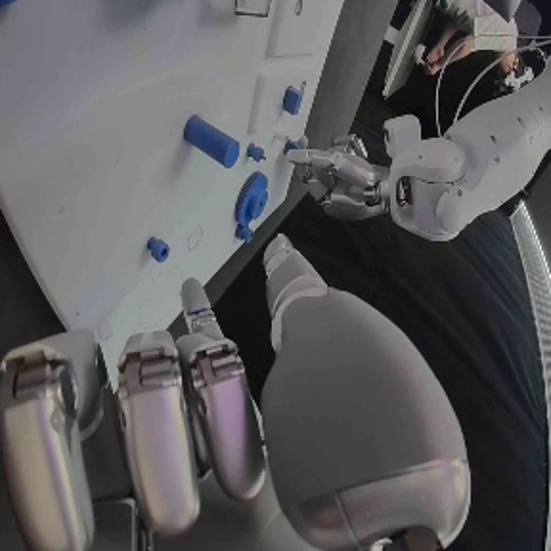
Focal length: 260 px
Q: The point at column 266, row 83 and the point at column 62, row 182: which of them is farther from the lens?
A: The point at column 266, row 83
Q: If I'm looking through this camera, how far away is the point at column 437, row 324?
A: 101.2 cm
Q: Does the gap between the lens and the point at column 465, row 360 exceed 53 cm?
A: Yes
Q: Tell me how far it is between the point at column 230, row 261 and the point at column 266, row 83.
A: 22.3 cm
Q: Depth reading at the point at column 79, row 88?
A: 8.7 cm
